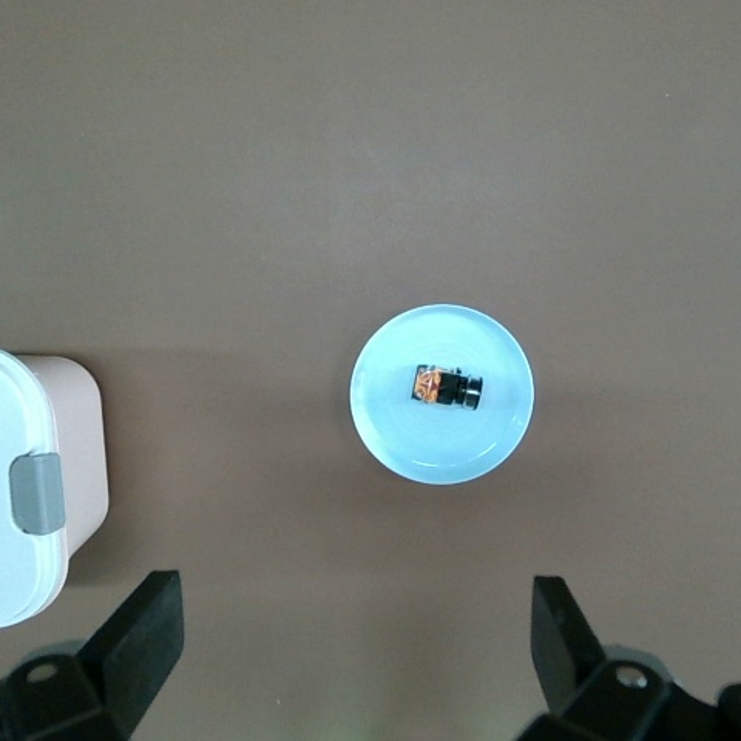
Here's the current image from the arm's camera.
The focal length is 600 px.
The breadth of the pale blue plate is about 184 millimetres.
